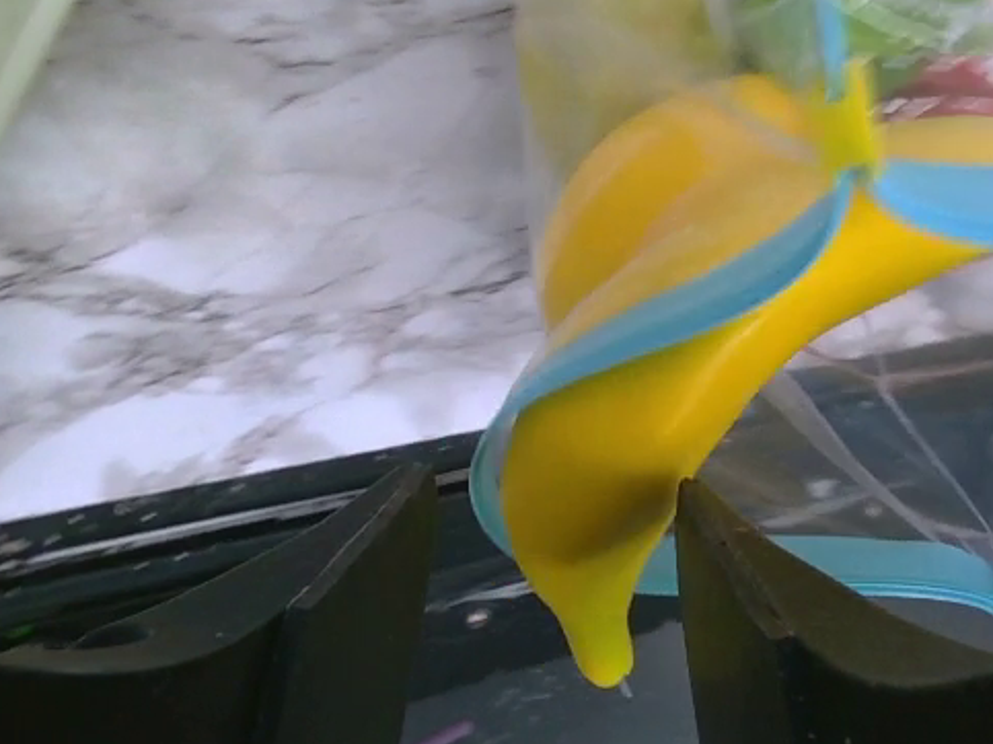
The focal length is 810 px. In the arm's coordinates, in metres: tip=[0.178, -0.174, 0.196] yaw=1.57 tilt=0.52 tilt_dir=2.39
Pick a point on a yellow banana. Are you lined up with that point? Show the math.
Yellow banana: pixel (640, 444)
Where the gripper would land: (543, 485)
Error right in the image ≈ 0.016 m
Error up in the image ≈ 0.010 m
Image right, in the arm's axes = (cos(yaw), sin(yaw)) = (cos(1.57), sin(1.57)) = (0.001, 1.000)
Image up, in the arm's axes = (-sin(yaw), cos(yaw)) = (-1.000, 0.001)
Move = error right × image right + error up × image up = 0.016 × (0.001, 1.000) + 0.010 × (-1.000, 0.001) = (-0.010, 0.016) m
Target = tip + move = (0.178, -0.174) + (-0.010, 0.016) = (0.168, -0.158) m
Distance to move = √((-0.010)² + 0.016²) = 0.019 m
Lined up (within 0.02 m)? 0.019 < 0.02, so yes
